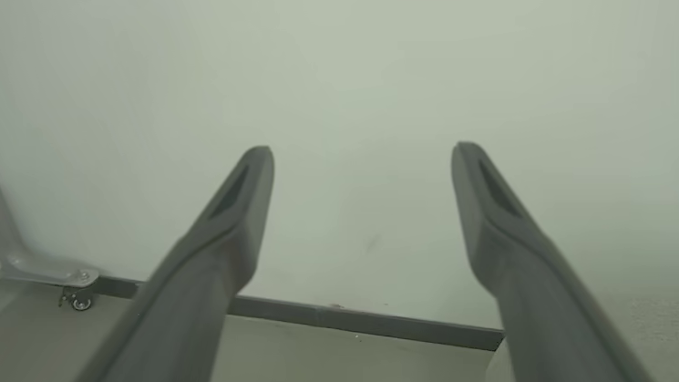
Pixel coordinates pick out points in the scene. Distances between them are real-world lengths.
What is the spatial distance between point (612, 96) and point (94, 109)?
77.1cm

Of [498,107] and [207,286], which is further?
[498,107]

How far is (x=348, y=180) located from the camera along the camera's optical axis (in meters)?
0.687

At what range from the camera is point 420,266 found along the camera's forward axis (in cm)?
73.8

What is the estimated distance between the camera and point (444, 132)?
60.9 centimetres

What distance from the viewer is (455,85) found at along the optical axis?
57.2 cm

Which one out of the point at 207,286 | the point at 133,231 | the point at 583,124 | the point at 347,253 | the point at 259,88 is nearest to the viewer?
the point at 207,286

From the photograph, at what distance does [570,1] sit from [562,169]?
8.58 inches

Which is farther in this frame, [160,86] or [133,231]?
[133,231]

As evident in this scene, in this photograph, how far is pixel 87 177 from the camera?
0.816 metres

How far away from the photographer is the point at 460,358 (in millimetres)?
781

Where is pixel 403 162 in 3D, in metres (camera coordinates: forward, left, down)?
(0.648, -0.092, -0.042)

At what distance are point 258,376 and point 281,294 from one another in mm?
141

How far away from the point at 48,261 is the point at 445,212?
2.653 feet

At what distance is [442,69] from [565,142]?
0.610 feet

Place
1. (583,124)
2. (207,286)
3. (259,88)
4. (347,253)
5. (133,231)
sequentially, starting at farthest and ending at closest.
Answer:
(133,231) → (347,253) → (259,88) → (583,124) → (207,286)

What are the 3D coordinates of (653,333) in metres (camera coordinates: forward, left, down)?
(0.356, -0.244, 0.110)

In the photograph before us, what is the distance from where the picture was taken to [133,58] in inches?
26.43

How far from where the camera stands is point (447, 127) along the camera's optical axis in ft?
1.983

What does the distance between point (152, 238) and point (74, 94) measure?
29.3 centimetres

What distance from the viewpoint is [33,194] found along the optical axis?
2.865ft

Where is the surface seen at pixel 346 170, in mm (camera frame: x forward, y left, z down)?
(679, -11, -32)

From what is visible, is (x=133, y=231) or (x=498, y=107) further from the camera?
(x=133, y=231)
